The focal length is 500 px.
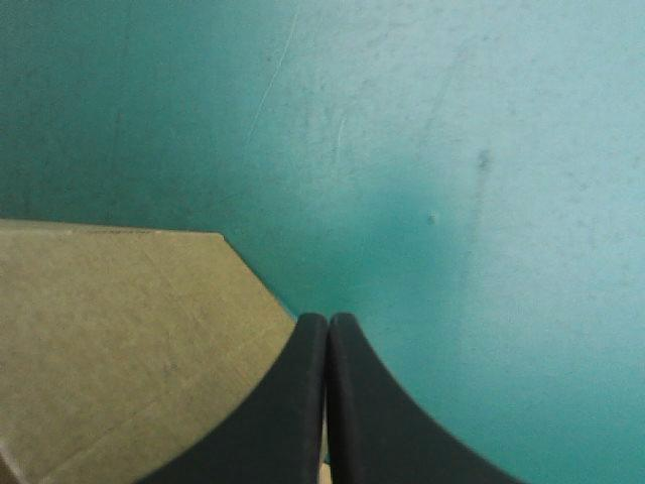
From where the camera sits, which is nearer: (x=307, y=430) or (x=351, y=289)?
(x=307, y=430)

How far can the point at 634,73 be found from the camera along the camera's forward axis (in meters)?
0.229

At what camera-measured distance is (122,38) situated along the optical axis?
0.268m

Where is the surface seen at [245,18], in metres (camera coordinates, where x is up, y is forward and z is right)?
(0.102, 0.257, -0.039)

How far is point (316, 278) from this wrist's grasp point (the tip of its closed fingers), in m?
0.138

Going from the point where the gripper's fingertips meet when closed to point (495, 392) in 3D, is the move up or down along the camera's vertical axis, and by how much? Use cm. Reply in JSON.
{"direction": "down", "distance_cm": 5.5}

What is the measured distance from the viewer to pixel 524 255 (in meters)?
0.242

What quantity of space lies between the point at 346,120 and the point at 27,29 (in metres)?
0.183

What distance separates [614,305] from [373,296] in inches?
4.44

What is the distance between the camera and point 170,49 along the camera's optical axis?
26.4 centimetres

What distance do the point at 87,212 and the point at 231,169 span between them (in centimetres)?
8.6

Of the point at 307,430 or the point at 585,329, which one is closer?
the point at 307,430

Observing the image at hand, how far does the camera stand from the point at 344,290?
0.849 feet

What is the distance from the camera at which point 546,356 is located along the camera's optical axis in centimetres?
24.4

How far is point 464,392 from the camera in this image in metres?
0.252

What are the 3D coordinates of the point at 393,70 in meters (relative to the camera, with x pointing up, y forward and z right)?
(0.073, 0.247, 0.036)

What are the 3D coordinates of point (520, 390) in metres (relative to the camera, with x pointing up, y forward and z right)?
(-0.085, 0.248, 0.098)

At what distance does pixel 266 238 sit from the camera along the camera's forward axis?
10.37 inches

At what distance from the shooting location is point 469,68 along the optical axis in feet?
0.789

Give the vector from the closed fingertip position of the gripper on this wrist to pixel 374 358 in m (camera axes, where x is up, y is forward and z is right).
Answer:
(0.005, -0.026, 0.009)

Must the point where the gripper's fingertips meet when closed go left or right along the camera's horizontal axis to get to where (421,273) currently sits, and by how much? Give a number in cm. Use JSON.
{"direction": "right", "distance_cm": 4.9}

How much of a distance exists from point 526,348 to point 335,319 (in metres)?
0.169

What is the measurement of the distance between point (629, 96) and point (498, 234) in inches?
3.34

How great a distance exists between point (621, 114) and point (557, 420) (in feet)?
0.489
